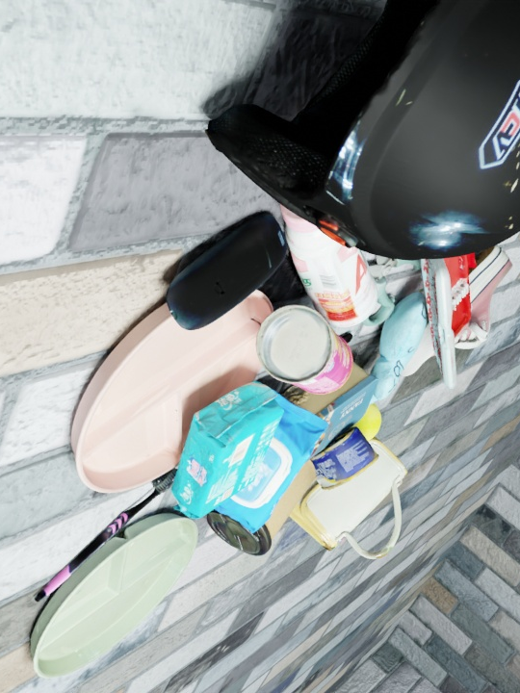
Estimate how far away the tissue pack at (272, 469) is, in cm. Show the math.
Opposite edges: (303, 408), (239, 524)
Actual size across the view: about 14.5 cm
Size in pixels = sqrt((303 - 239)^2 + (524 - 408)^2) = 132 px
Focal length: about 880 px
Depth = focal length * actual size / size in pixels = 880 * 14.5 / 132 = 96.7 cm
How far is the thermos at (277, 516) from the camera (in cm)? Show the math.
Opposite edges: (210, 529), (315, 474)
Actual size across the view: about 14.8 cm
Size in pixels = sqrt((315 - 210)^2 + (529 - 474)^2) = 119 px
Depth = focal length * actual size / size in pixels = 880 * 14.8 / 119 = 109.4 cm
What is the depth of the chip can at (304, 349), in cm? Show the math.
Opposite edges: (256, 350), (351, 350)
Actual size across the view: about 9.3 cm
Size in pixels = 351 - 256 = 95 px
Depth = focal length * actual size / size in pixels = 880 * 9.3 / 95 = 86.1 cm
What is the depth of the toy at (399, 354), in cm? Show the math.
Opposite edges: (425, 303), (373, 399)
Actual size across the view: about 14.0 cm
Size in pixels = sqrt((425 - 373)^2 + (399 - 303)^2) = 109 px
Depth = focal length * actual size / size in pixels = 880 * 14.0 / 109 = 113.0 cm
